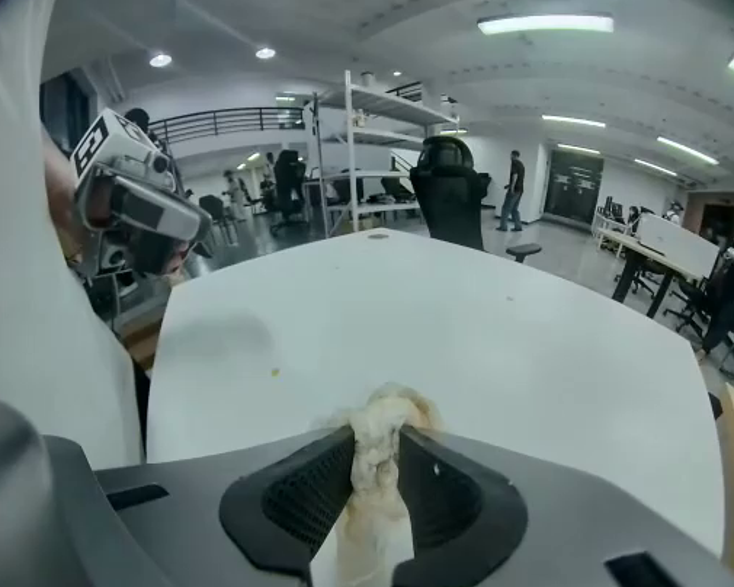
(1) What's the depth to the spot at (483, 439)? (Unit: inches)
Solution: 4.6 in.
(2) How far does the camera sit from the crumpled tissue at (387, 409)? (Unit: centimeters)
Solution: 10.1 cm.
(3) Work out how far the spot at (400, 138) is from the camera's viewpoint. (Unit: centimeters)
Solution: 225.6 cm.
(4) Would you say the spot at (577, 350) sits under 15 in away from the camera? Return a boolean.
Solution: True
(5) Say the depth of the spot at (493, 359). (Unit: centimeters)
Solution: 18.1 cm.
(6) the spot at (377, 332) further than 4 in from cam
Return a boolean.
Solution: True
